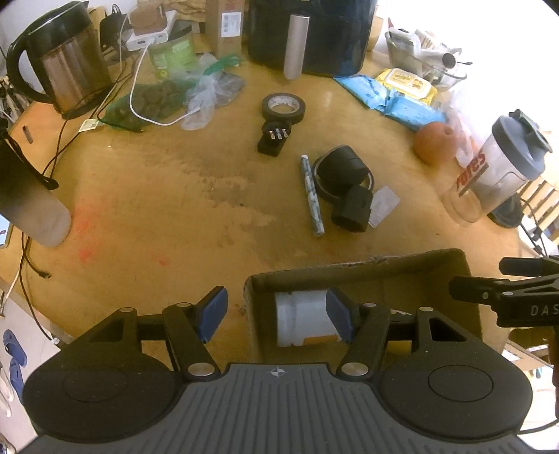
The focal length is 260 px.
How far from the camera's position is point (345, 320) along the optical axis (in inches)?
4.02

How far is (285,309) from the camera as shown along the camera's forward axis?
21.8 cm

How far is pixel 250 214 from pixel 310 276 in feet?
0.413

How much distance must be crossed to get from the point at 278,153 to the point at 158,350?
0.303 meters

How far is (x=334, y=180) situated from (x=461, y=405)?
0.288 meters

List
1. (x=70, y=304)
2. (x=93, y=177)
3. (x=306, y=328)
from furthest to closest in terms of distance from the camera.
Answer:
1. (x=93, y=177)
2. (x=70, y=304)
3. (x=306, y=328)

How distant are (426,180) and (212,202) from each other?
0.330 m

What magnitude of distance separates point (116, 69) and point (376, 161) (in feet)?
2.174

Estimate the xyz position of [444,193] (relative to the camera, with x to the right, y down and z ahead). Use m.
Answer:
(0.273, -0.065, 0.359)

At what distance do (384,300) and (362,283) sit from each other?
0.033m

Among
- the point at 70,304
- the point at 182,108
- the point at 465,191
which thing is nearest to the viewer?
the point at 70,304

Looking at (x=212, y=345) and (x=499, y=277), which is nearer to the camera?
(x=212, y=345)

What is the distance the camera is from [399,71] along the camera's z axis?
443 mm

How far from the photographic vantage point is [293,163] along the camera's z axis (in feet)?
1.180

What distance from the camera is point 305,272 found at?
0.223 metres

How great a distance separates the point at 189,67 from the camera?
42.5cm

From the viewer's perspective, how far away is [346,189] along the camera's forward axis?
1.021 feet

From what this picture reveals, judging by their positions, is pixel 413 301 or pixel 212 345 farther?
pixel 413 301

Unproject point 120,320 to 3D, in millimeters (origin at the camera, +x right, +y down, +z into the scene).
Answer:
(-59, 33, 81)

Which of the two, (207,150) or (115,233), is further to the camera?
(207,150)

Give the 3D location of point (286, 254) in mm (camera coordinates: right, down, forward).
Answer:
(10, 25, 302)

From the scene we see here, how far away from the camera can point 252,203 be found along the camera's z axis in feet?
1.077

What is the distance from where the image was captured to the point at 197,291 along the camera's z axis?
27.7 cm
